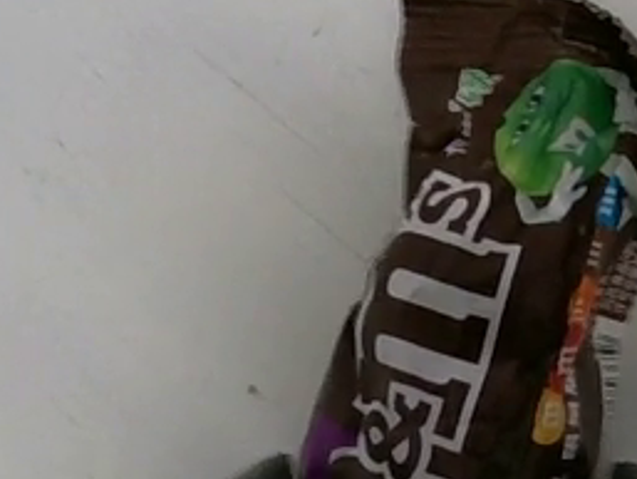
Estimate the distance from the camera to pixel (130, 366). I need it in meters. Tell me briefly. Answer: It's roughly 0.17 m from the lens.
Pixel (588, 373) vs pixel (259, 405): is the first one farther from the camera? Answer: no
closer one? pixel (462, 395) / pixel (187, 393)
Tell me briefly. Answer: Pixel (462, 395), it seems.
